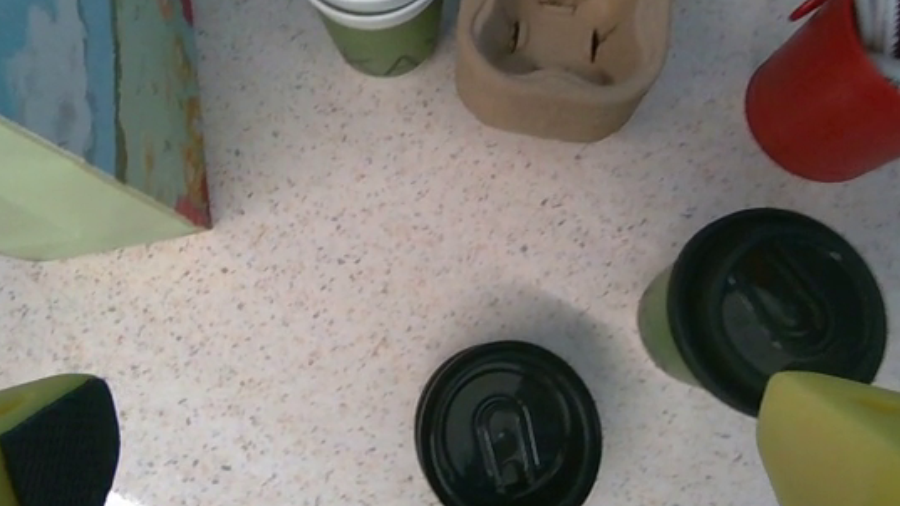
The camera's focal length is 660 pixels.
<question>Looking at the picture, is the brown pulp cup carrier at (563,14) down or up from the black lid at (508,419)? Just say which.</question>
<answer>up</answer>
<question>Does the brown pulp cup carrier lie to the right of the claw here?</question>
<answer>Yes.</answer>
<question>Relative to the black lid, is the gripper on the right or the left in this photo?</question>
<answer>left</answer>
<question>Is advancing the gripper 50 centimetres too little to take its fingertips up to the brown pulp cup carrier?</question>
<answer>No.</answer>
